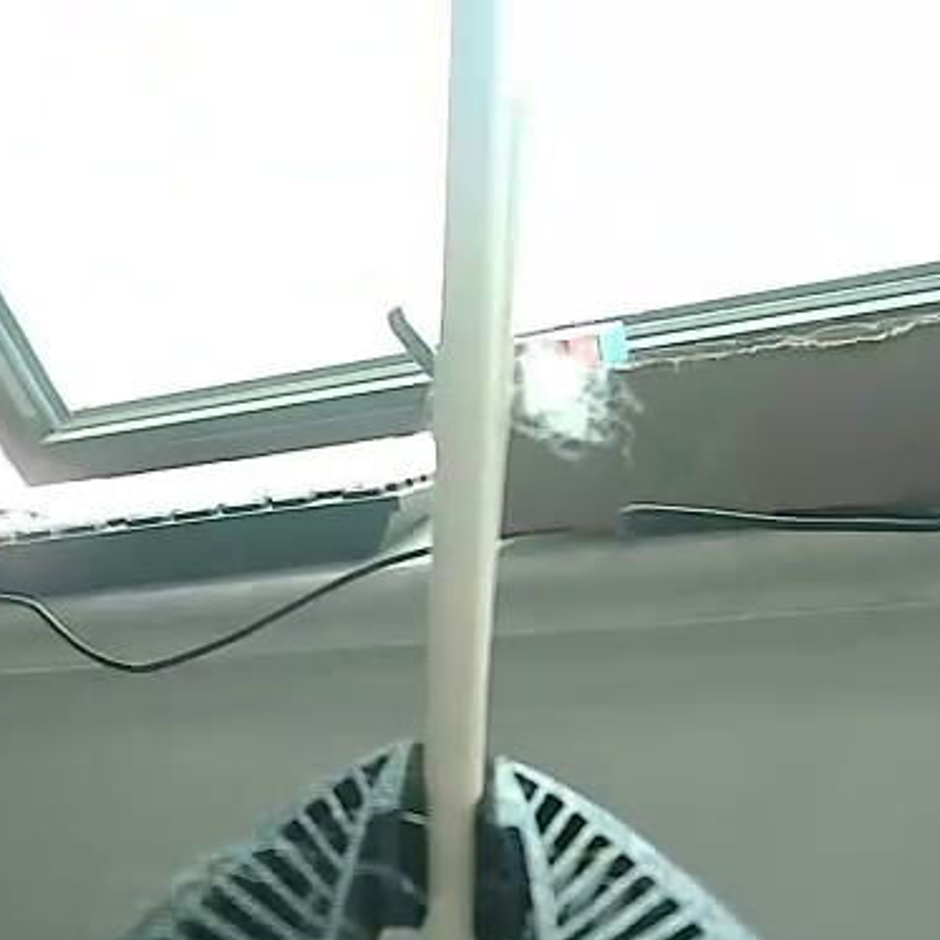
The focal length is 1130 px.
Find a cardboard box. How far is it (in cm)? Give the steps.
Pixel: (900, 412)
Edges: (755, 345), (781, 509)
Apparent size = sqrt((781 - 755)^2 + (509 - 345)^2) = 166 px
Real size ≈ 5.0 cm
Depth = focal length * real size / apparent size = 1130 * 5.0 / 166 = 34.0 cm
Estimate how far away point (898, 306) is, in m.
0.687
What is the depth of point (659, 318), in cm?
74.3
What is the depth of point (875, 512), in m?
0.334
